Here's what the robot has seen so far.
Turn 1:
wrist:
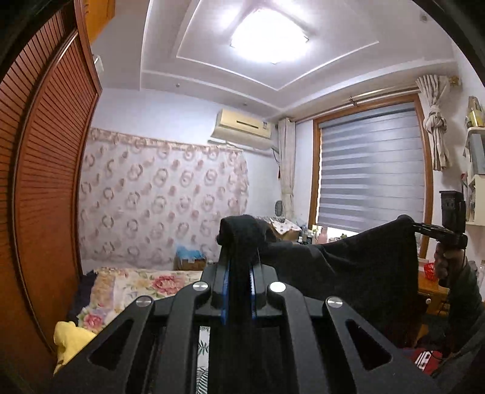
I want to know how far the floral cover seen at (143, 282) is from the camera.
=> 118cm
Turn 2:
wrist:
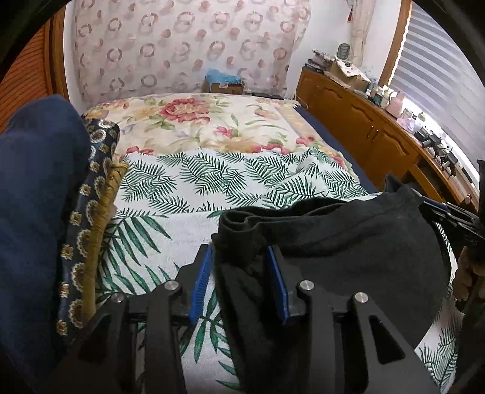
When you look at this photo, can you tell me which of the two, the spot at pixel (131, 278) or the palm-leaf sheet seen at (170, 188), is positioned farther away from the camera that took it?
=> the palm-leaf sheet seen at (170, 188)
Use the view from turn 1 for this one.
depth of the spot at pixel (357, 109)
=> 169cm
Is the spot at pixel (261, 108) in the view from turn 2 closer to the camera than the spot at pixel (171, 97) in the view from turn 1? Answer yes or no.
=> yes
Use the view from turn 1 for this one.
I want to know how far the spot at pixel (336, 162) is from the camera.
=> 203cm
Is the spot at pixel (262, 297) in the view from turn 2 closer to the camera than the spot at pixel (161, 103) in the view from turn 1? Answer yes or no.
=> yes
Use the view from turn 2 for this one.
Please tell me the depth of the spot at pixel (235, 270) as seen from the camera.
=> 12cm
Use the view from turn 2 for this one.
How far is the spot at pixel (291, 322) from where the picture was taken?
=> 6cm
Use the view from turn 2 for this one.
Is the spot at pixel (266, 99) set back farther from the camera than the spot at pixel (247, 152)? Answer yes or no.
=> yes
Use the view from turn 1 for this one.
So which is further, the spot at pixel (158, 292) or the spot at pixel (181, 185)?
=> the spot at pixel (181, 185)
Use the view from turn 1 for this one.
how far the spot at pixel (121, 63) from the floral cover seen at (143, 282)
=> 210cm
